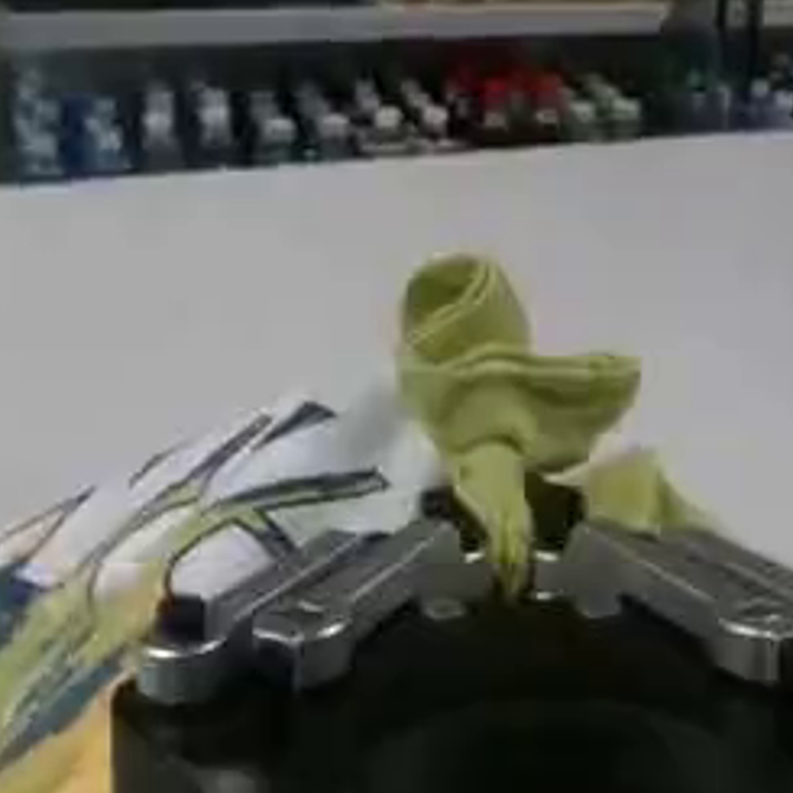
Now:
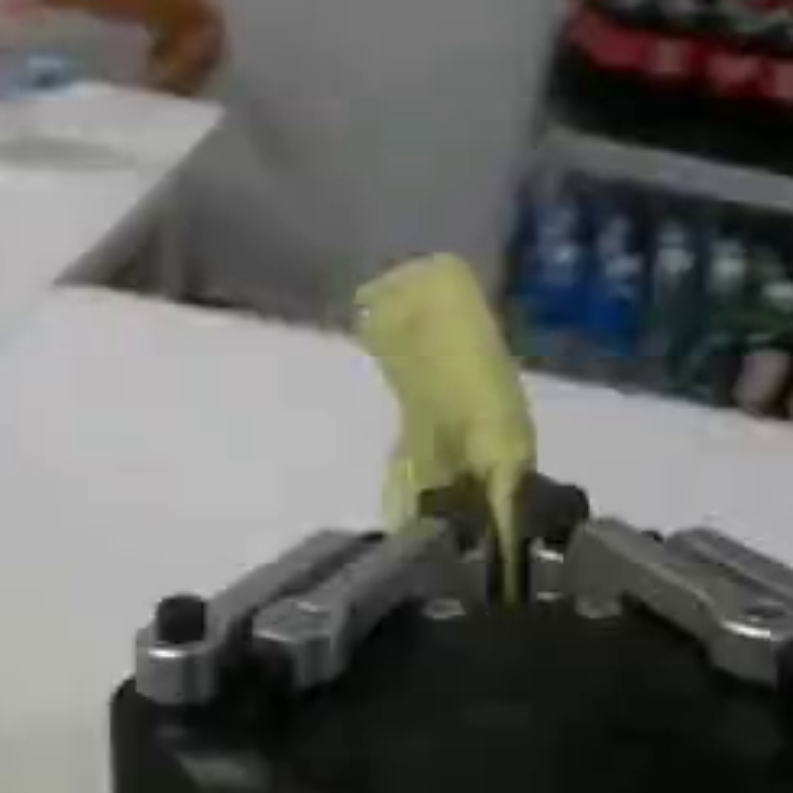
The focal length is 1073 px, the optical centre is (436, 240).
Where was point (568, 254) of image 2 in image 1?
[49, 143]
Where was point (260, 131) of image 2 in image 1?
out of view
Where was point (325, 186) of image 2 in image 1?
out of view
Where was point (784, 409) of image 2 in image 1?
hidden
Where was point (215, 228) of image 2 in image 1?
out of view
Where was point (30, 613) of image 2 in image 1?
out of view
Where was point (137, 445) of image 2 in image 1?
out of view
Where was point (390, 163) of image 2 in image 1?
out of view
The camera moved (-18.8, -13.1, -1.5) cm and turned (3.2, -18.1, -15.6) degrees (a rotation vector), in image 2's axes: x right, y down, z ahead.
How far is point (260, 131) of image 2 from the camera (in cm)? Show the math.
Same point in image 1: out of view, so can't triangulate
Depth ~ 198.8 cm
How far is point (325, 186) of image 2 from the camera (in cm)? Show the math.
Same point in image 1: out of view, so can't triangulate
Depth ~ 201.4 cm
